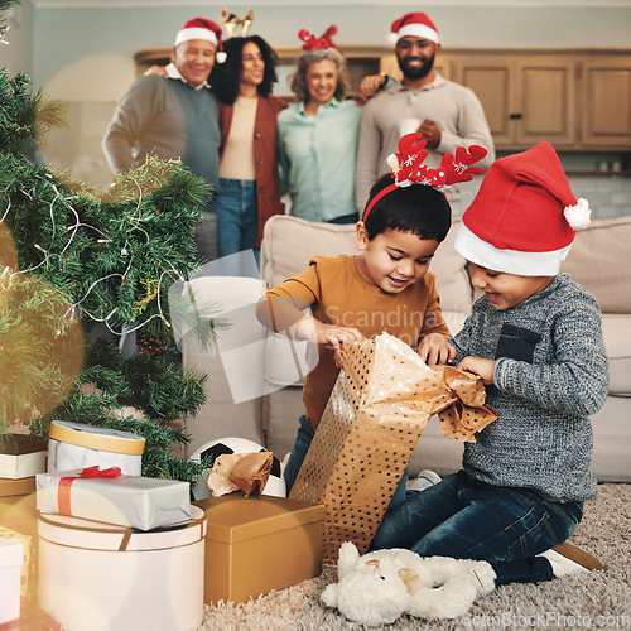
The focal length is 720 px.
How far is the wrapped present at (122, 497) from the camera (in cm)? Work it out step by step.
Edge pixels: (36, 491), (191, 509)
Real size ≈ 19.8 cm
Size in pixels = sqrt((191 - 36)^2 + (509 - 491)^2) = 156 px
Depth = focal length * real size / size in pixels = 720 * 19.8 / 156 = 91.4 cm
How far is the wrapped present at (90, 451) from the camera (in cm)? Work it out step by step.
Edge pixels: (47, 445), (144, 449)
Real size ≈ 13.9 cm
Size in pixels = sqrt((144 - 47)^2 + (449 - 445)^2) = 97 px
Depth = focal length * real size / size in pixels = 720 * 13.9 / 97 = 103.2 cm
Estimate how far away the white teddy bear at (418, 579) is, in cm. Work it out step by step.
Edge pixels: (336, 568), (494, 588)
Real size ≈ 22.4 cm
Size in pixels = sqrt((494 - 336)^2 + (588 - 568)^2) = 159 px
Depth = focal length * real size / size in pixels = 720 * 22.4 / 159 = 101.4 cm
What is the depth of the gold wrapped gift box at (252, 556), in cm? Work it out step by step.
Edge pixels: (205, 546), (323, 546)
Real size ≈ 17.7 cm
Size in pixels = 323 - 205 = 118 px
Depth = focal length * real size / size in pixels = 720 * 17.7 / 118 = 108.0 cm
